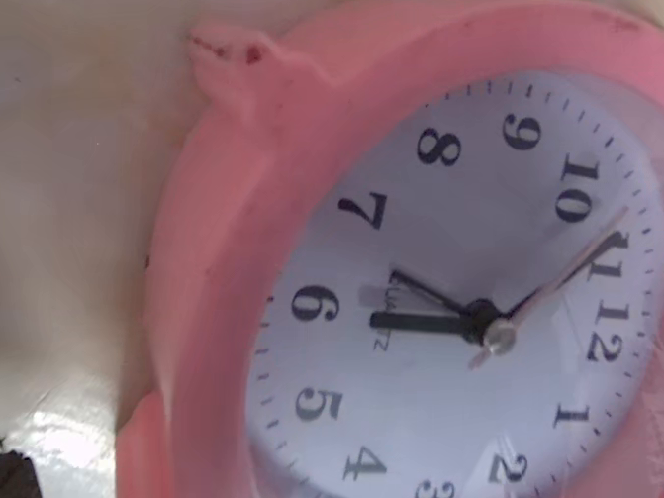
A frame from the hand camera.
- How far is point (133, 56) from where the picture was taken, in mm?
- 106 mm
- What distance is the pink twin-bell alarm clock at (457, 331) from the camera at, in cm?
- 10.7 cm
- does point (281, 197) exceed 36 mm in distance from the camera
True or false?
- true
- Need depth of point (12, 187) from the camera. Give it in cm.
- 10.7 cm
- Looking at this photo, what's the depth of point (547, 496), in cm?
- 11.9 cm
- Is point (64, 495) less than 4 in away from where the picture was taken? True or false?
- false
